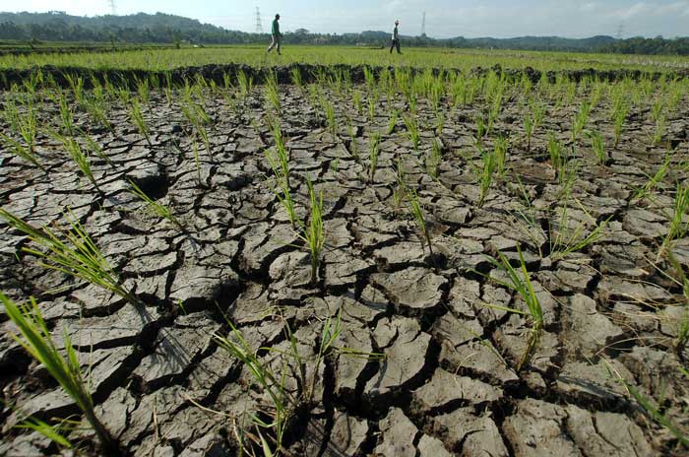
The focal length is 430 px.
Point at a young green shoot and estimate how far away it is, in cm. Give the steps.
Location: (156, 206)
Edges: (129, 184), (185, 230)
Apparent size = sqrt((185 - 129)**2 + (230 - 184)**2) = 72 px
Real size ~ 22.4 cm
Depth = focal length * real size / apparent size = 430 * 22.4 / 72 = 133.8 cm
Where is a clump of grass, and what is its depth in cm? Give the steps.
Location: (528, 297)
Edges: (501, 252), (532, 358)
Apparent size = sqrt((532 - 501)**2 + (358 - 252)**2) = 110 px
Real size ~ 21.6 cm
Depth = focal length * real size / apparent size = 430 * 21.6 / 110 = 84.4 cm
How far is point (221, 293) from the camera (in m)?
1.114
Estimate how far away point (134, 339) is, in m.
0.962
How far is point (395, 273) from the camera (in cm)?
117.3
